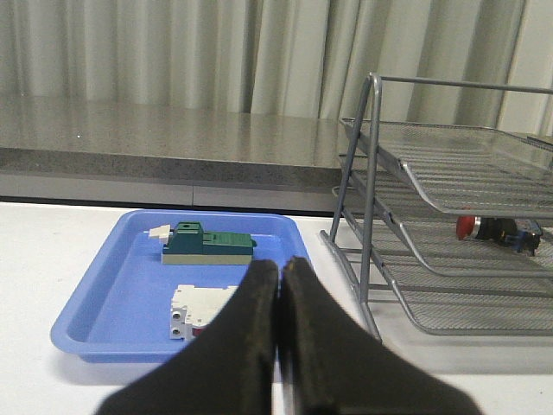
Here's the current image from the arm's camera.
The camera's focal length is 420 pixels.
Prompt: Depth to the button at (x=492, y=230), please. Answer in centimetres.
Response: 44.8

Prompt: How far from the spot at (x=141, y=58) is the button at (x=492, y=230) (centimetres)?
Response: 105.1

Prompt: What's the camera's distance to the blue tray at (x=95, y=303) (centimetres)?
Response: 44.1

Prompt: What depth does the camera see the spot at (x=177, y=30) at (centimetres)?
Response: 121.9

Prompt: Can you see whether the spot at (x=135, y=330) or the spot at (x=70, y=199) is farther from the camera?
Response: spot at (x=70, y=199)

